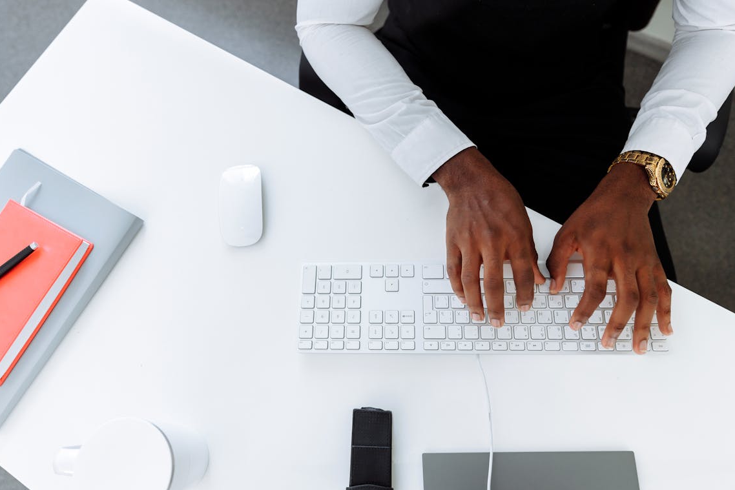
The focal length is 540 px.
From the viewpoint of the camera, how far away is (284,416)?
0.71m

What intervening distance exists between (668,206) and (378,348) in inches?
47.6

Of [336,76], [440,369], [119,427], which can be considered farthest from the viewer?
[336,76]

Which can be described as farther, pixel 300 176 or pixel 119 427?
pixel 300 176

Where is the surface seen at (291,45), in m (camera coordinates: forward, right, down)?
(1.71, -0.24, -0.64)

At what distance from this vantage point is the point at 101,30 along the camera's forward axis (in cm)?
87

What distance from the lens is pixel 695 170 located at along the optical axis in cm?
90

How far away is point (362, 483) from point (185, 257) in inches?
15.3

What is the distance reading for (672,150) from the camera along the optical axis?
0.77m

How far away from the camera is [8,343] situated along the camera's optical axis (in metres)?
0.72

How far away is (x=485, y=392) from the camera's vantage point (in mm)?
701

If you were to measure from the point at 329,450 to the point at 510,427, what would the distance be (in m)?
0.23

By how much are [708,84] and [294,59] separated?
121cm

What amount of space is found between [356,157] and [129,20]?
0.44 m

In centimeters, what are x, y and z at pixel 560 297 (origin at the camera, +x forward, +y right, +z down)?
(72, 26, 7)

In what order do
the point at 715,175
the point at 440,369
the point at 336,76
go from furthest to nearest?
the point at 715,175 > the point at 336,76 > the point at 440,369

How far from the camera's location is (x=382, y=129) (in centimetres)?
78

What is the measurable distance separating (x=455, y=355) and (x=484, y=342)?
43 mm

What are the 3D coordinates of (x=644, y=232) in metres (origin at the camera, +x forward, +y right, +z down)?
(0.75, 0.38, -0.02)

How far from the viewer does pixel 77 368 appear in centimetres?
74

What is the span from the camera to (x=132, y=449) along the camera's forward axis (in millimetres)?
595

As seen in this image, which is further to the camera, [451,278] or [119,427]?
[451,278]
